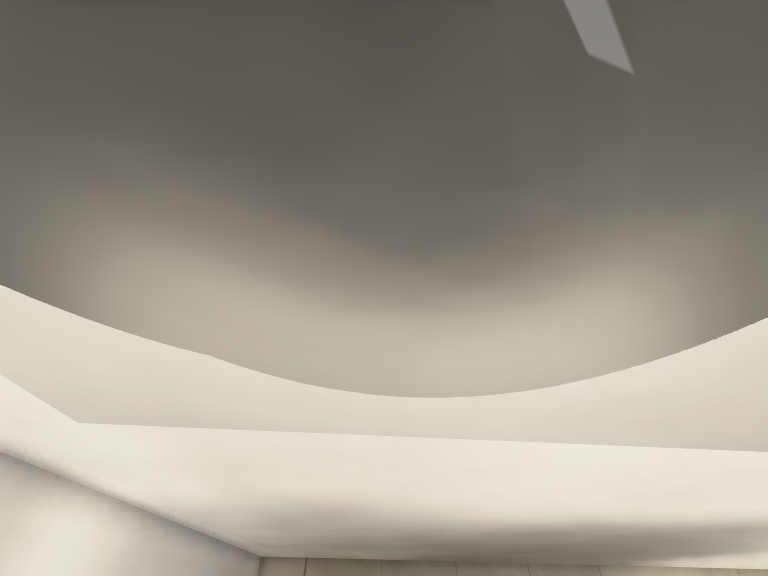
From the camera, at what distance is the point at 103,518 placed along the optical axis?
46.7 cm

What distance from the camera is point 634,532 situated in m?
0.663

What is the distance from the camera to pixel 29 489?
1.178 ft

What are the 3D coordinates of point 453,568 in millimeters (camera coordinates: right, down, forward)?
(280, 1128, 1294)

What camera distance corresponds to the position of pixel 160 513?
0.583 meters

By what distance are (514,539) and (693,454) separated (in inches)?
25.72

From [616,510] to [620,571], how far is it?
4.324 feet

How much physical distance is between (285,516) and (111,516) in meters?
0.262

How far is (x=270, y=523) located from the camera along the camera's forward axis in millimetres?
650

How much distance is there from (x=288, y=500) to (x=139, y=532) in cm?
29.6

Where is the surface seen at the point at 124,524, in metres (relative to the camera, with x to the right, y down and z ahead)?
(-0.412, 0.375, 0.510)

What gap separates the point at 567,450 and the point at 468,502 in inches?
9.62

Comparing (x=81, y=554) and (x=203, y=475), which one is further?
(x=81, y=554)

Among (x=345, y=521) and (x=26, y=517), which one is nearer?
(x=26, y=517)

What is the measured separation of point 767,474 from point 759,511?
0.255 metres

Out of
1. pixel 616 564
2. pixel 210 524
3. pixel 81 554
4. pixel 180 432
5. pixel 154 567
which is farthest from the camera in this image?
pixel 616 564

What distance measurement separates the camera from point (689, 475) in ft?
1.158

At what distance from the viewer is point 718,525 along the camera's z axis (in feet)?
1.922

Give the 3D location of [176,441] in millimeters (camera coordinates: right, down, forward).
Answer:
(-192, 142, 297)

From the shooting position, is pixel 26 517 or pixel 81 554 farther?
pixel 81 554

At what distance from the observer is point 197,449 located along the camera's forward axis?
0.313 metres

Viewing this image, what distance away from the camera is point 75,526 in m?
0.421

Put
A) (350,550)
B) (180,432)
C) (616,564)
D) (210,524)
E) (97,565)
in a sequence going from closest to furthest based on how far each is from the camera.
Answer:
(180,432), (97,565), (210,524), (350,550), (616,564)
